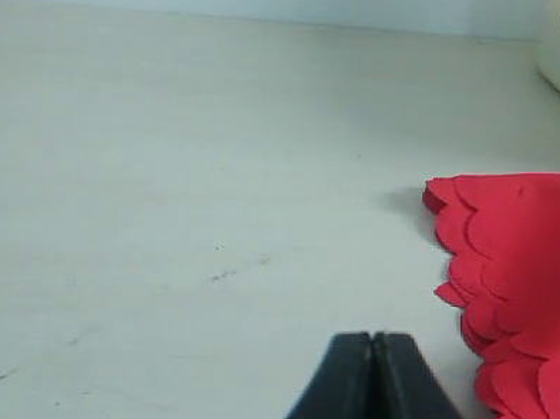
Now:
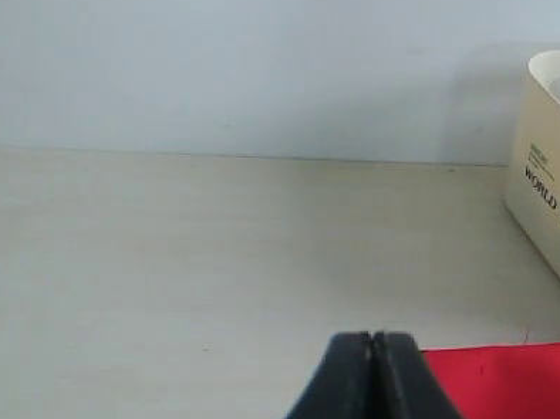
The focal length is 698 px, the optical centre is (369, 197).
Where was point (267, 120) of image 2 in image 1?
out of view
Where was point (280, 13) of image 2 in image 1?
out of view
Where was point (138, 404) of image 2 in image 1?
[151, 212]
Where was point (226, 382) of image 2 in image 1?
[245, 199]
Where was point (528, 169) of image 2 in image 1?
out of view
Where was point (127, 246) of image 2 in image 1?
[138, 85]
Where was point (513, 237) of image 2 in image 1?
[548, 97]
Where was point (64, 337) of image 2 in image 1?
[71, 154]
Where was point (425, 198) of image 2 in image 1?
[453, 62]
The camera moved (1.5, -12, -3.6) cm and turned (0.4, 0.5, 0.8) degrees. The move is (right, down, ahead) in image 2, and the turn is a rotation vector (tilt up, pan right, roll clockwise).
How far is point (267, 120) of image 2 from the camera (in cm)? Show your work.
Same point in image 1: out of view, so can't triangulate
Depth ≈ 67.8 cm
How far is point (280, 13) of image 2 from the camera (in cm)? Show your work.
Same point in image 1: out of view, so can't triangulate
Depth ≈ 61.4 cm
